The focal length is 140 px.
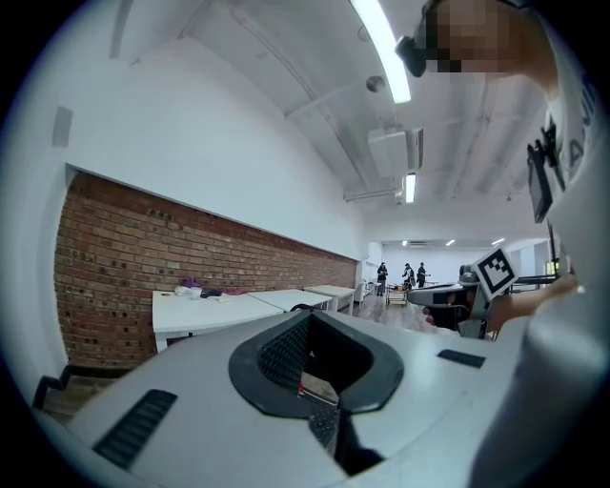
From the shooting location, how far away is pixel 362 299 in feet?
14.268

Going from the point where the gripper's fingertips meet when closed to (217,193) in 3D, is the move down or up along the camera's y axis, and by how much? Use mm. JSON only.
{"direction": "up", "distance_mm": 447}

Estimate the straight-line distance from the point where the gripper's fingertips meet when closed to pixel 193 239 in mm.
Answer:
1258

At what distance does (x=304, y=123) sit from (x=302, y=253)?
193.8 cm

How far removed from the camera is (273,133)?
56.94 inches

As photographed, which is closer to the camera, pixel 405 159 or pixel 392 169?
pixel 405 159

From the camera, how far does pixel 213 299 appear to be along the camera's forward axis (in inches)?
35.01

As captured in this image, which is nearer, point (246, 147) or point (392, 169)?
point (246, 147)

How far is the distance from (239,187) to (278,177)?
0.542m

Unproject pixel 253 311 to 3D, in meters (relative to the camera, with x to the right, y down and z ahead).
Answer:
(-0.364, 0.460, 0.863)

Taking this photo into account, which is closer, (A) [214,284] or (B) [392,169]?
(A) [214,284]

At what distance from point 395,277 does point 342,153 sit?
5.187 meters

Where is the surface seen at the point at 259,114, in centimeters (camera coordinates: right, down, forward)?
(-54.5, -144.1, 126.0)

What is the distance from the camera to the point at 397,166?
6.101 ft

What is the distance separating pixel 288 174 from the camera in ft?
5.534

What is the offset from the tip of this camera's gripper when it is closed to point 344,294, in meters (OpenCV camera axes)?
(0.531, 0.730, 1.898)

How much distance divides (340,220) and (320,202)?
0.848 metres

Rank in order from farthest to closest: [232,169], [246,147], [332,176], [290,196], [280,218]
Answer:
1. [332,176]
2. [290,196]
3. [280,218]
4. [246,147]
5. [232,169]

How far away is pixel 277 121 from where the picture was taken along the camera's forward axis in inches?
58.71

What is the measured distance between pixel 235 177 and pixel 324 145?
170.6cm

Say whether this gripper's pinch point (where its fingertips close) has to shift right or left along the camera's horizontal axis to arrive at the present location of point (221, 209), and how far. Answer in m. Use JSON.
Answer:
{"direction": "left", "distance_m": 0.704}

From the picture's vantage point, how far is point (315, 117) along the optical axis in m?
1.629

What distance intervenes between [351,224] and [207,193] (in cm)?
320.4

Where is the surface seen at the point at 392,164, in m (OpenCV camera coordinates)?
(1.288, -1.190, 1.854)

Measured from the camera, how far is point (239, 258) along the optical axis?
131.4 cm

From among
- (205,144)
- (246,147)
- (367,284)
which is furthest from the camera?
(367,284)

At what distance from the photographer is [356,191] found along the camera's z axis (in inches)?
132.65
